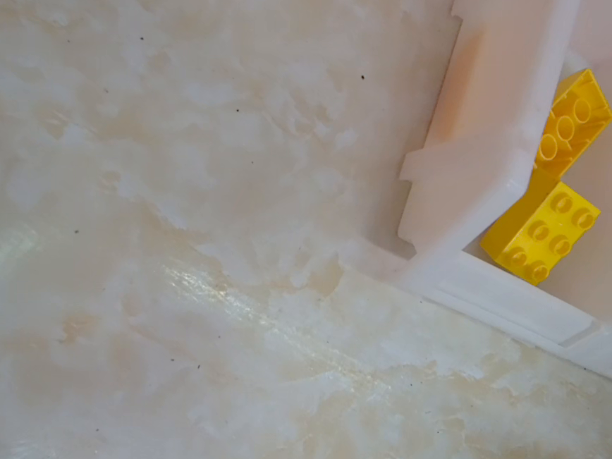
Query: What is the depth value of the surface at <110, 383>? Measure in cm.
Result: 19.4 centimeters
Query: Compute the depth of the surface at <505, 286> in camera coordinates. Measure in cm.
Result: 22.0 centimeters
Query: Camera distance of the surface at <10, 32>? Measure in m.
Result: 0.183 meters
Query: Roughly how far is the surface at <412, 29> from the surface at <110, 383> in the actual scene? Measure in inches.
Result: 8.6 inches
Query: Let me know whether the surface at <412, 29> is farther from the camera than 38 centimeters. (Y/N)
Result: N
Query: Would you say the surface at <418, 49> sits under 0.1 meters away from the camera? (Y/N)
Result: N
